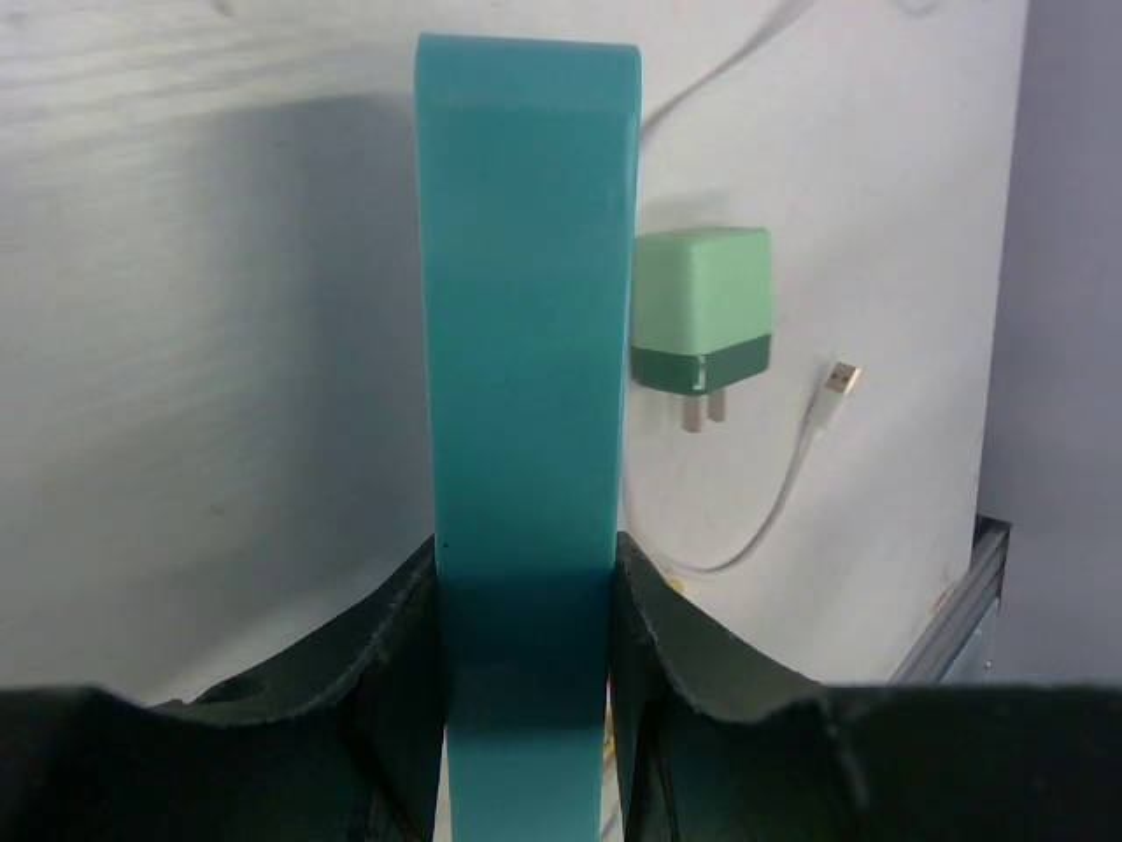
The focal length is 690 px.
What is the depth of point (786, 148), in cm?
23.9
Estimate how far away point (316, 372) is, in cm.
14.4
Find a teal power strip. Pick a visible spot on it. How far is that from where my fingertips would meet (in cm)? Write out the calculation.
Where the fingertips would meet: at (534, 539), depth ≈ 14.8 cm
Teal power strip: at (528, 123), depth ≈ 9.1 cm
Ahead = object depth - fingertip depth = 9.1 - 14.8 = -5.7 cm
Right of the fingertips ≈ 0.2 cm
Down from the fingertips ≈ -6.5 cm
Distance = √(ahead² + right² + down²) = √((-5.7)² + 0.2² + (-6.5)²) = 8.6 cm
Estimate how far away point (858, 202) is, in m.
0.282
